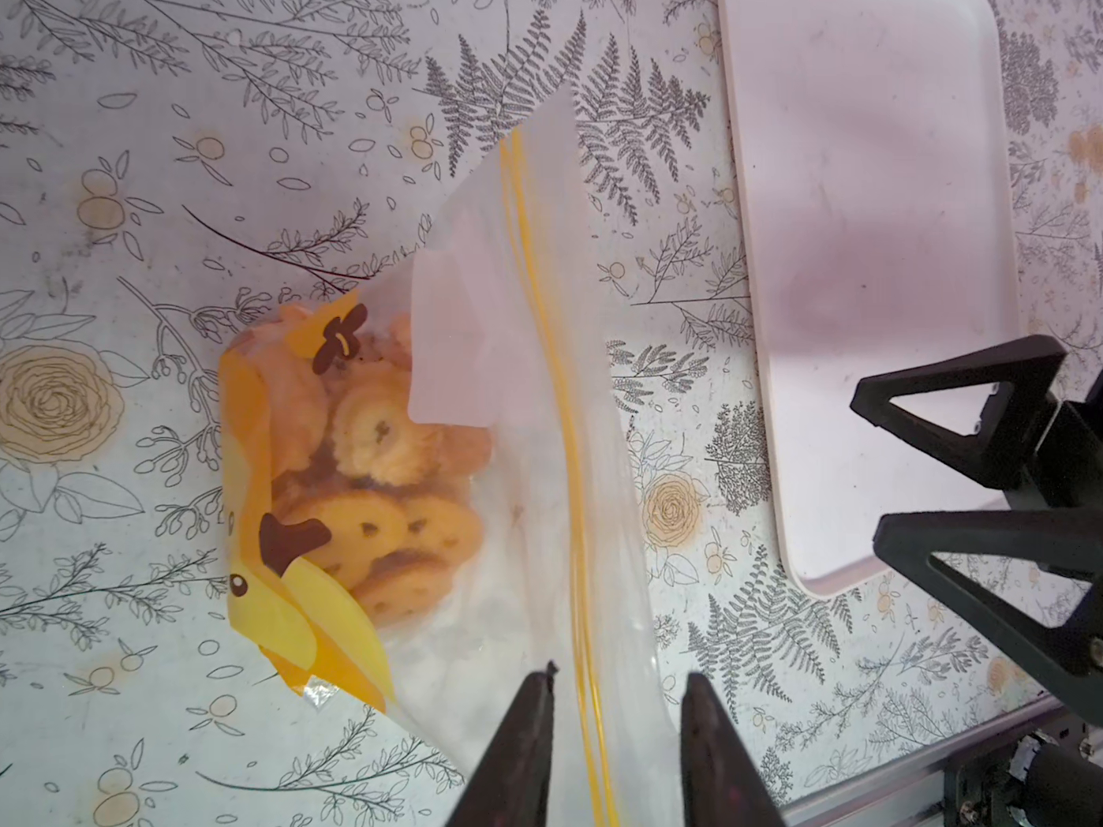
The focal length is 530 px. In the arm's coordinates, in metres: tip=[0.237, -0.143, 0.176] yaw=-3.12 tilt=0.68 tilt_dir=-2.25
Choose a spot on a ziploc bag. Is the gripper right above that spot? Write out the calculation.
Ziploc bag: at (437, 533)
Where the gripper would land: (590, 659)
Gap right in the picture: about -0.015 m
Gap up in the picture: about 0.006 m
Picture right, in the arm's axes = (cos(yaw), sin(yaw)) = (cos(-3.12), sin(-3.12)) = (-1.000, -0.022)
Picture up, in the arm's axes = (-sin(yaw), cos(yaw)) = (0.022, -1.000)
Move = gap right * picture right + gap up * picture up = -0.015 * (-1.000, -0.022) + 0.006 * (0.022, -1.000) = (0.015, -0.006) m
Target = tip + move = (0.237, -0.143) + (0.015, -0.006) = (0.252, -0.149) m
Length of the move = sqrt(0.015^2 + (-0.006)^2) = 0.016 m
Lined up (within 0.02 m)? 0.016 < 0.02, so yes
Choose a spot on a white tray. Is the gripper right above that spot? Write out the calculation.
White tray: at (863, 80)
Where the gripper would land: (590, 659)
Gap right in the picture: about 0.267 m
Gap up in the picture: about 0.255 m
Picture right, in the arm's axes = (cos(yaw), sin(yaw)) = (cos(-3.12), sin(-3.12)) = (-1.000, -0.022)
Picture up, in the arm's axes = (-sin(yaw), cos(yaw)) = (0.022, -1.000)
Move = gap right * picture right + gap up * picture up = 0.267 * (-1.000, -0.022) + 0.255 * (0.022, -1.000) = (-0.261, -0.261) m
Target = tip + move = (0.237, -0.143) + (-0.261, -0.261) = (-0.024, -0.404) m
Length of the move = sqrt((-0.261)^2 + (-0.261)^2) = 0.369 m
Lined up (within 0.02 m)? 0.369 >= 0.02, so no
